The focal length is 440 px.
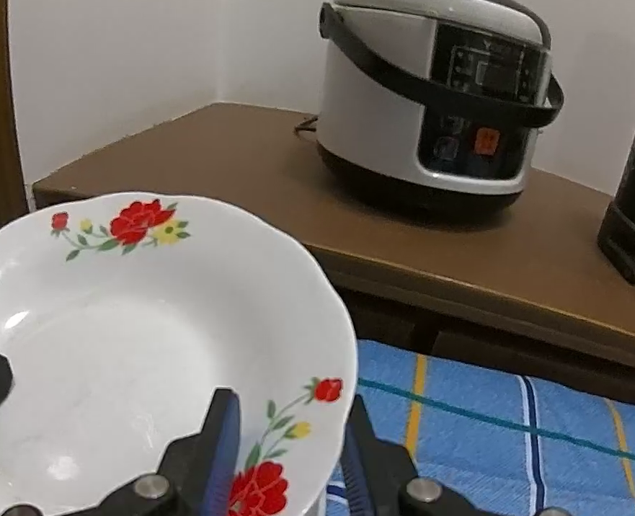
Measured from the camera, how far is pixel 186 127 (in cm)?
54.3

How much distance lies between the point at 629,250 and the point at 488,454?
26.8 cm

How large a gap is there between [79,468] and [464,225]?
0.351 metres

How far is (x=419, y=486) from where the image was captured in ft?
0.247

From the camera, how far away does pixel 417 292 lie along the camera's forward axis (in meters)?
0.306

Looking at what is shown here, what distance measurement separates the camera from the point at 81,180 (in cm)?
37.0

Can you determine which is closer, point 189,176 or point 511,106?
point 511,106

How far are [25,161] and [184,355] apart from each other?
0.315 m

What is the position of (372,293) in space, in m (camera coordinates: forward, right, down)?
(0.316, 0.040, 0.026)

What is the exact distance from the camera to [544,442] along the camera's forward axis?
0.231 m

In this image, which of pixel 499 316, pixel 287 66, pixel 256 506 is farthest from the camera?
pixel 287 66

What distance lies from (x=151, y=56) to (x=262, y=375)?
1.619ft

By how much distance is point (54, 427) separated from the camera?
0.391 ft

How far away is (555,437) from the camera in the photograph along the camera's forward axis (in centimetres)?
23.6

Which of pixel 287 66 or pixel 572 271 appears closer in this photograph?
pixel 572 271

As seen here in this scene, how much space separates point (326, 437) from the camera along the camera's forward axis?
0.335ft

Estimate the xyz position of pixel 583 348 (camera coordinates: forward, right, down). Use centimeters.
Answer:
(28.7, 20.5, 6.4)

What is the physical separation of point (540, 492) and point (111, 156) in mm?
481

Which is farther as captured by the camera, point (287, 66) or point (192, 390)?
point (287, 66)

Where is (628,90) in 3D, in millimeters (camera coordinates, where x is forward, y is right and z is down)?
(510, 475, -262)

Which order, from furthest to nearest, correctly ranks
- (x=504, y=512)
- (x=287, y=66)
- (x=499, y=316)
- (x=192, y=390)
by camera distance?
(x=287, y=66), (x=499, y=316), (x=504, y=512), (x=192, y=390)

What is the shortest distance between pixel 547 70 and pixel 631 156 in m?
0.134

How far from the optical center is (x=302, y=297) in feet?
0.478
